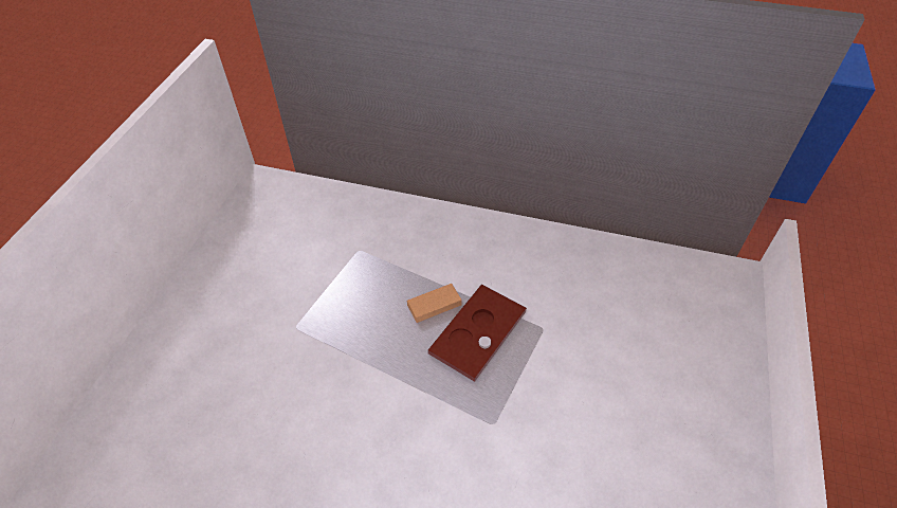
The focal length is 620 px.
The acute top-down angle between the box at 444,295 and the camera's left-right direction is 25 deg.
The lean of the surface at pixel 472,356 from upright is 90 deg.
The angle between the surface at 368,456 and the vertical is 90 deg.
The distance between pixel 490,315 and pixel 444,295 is 9.5 centimetres.
